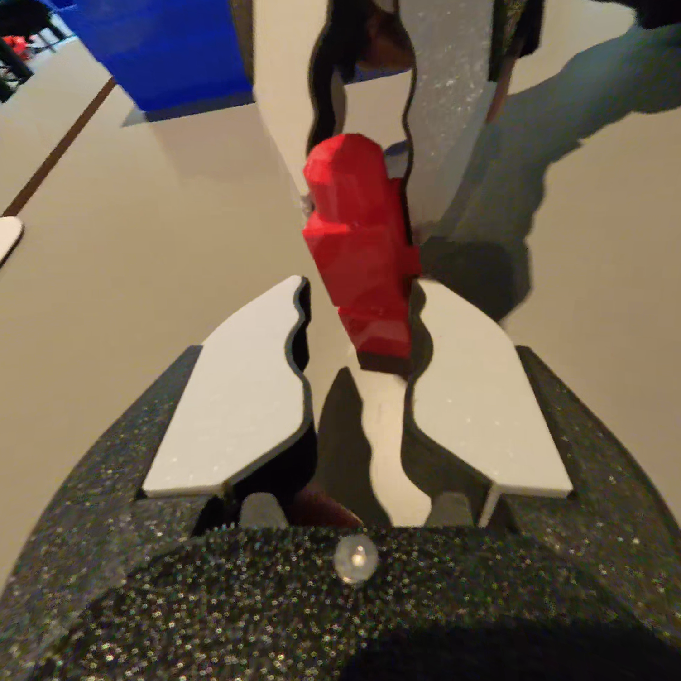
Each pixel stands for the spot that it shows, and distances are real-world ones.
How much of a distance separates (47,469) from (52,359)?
7.1 cm

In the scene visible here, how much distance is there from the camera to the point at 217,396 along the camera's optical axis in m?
0.082

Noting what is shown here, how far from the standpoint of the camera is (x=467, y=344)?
9.5cm

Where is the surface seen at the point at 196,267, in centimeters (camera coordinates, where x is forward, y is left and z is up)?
(24.7, 9.6, 5.0)

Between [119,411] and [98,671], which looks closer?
[98,671]

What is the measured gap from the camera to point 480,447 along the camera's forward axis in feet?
0.231

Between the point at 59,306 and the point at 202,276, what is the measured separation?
106 mm

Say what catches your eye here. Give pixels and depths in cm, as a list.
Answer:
- beige table (113, 300): 25.1 cm
- blue bin (160, 41): 30.6 cm

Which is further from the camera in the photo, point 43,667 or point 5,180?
point 5,180

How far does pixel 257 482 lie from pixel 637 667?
0.184 feet

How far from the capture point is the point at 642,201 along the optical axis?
0.187 meters

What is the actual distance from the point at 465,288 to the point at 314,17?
13.4 cm

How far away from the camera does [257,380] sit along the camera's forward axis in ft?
0.283

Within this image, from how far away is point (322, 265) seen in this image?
129mm

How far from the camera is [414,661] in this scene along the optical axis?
0.145ft

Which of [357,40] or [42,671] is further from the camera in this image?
[357,40]

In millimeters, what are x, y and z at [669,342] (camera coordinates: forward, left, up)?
(153, -145, 0)

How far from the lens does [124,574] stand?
5.6 centimetres
